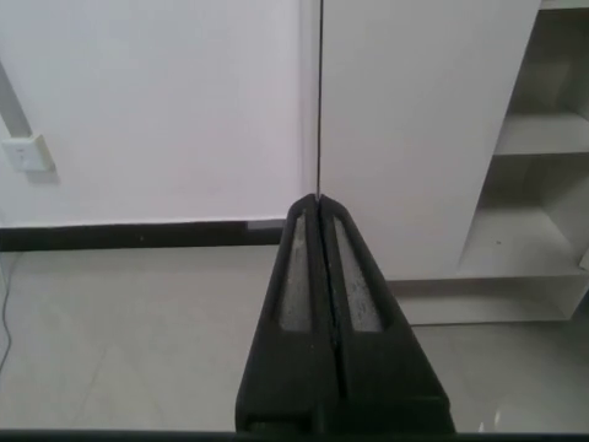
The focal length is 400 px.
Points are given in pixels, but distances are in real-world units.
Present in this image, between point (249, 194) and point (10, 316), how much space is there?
18.01 inches

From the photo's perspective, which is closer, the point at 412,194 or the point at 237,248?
the point at 412,194

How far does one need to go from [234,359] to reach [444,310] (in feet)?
1.144

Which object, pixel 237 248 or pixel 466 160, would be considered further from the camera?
pixel 237 248

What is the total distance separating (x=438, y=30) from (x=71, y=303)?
681 millimetres

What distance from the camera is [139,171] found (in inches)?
26.97

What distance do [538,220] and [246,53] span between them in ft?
1.760

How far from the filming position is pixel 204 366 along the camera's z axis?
1.944 feet

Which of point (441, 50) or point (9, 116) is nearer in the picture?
point (441, 50)

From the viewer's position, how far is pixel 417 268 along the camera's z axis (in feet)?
1.852

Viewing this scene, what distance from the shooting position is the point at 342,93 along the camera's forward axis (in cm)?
40.6

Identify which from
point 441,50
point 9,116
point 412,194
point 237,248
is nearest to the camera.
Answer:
point 441,50

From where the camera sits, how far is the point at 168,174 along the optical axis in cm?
69.2

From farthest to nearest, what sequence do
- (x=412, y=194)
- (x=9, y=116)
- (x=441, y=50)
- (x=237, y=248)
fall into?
(x=237, y=248), (x=9, y=116), (x=412, y=194), (x=441, y=50)

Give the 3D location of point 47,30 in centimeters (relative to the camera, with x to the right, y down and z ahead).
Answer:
(-35.4, -27.4, 56.0)

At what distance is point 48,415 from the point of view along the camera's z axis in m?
0.538

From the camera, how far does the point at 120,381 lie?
0.575 m

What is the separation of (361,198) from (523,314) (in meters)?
0.393

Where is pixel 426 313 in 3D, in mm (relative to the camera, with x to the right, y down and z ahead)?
(215, 151, 657)

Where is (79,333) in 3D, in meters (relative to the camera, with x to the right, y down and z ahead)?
(-0.350, 0.182, 0.634)

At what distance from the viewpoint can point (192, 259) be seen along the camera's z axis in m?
0.750

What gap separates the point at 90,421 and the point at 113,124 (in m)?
0.444

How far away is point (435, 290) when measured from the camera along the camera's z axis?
673 millimetres
